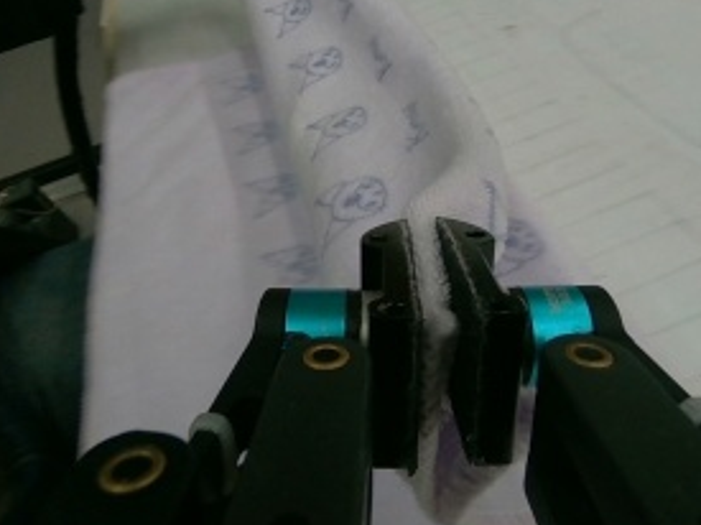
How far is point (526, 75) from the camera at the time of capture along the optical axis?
0.981 feet

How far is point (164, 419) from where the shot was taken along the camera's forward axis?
8.50 inches

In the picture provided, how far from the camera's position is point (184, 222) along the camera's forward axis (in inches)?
11.28

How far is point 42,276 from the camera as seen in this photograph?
414mm

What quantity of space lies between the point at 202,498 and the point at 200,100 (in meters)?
0.34

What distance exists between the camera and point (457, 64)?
32.0 cm

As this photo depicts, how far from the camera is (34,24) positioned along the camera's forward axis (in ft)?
1.25

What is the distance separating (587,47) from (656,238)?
0.468ft

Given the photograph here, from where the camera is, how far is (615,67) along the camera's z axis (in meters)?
0.29

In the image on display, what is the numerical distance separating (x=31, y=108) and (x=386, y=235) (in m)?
1.84

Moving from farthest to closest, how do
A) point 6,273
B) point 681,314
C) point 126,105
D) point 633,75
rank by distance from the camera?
point 6,273, point 126,105, point 633,75, point 681,314

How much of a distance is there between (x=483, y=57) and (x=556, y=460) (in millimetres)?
296

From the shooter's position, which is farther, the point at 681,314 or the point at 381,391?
the point at 681,314

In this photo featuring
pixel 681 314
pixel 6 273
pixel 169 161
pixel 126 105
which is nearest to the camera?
pixel 681 314

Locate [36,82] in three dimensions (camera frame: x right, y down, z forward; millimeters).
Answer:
(-977, -561, 1726)

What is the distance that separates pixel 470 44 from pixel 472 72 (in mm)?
31

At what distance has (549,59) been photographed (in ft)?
1.00

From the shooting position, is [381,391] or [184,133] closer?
[381,391]

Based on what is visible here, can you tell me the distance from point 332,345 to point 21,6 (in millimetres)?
411

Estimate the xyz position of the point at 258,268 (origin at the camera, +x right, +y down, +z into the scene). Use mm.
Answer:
(-42, 3, 254)

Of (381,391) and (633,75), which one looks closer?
(381,391)

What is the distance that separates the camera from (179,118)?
351 millimetres

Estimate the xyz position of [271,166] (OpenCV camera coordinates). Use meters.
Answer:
(-0.042, -0.051, 0.297)
